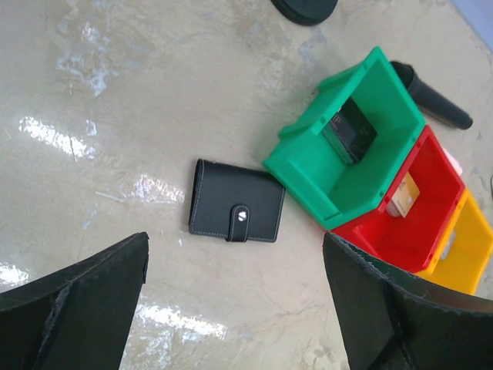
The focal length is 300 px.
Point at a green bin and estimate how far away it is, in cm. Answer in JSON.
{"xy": [337, 192], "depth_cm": 38.7}
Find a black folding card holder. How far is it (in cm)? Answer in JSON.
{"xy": [236, 200], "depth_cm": 31.8}
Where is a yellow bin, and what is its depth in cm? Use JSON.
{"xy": [457, 271], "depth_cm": 45.5}
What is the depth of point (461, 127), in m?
0.52
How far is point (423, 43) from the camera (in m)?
0.50
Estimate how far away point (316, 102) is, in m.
0.37
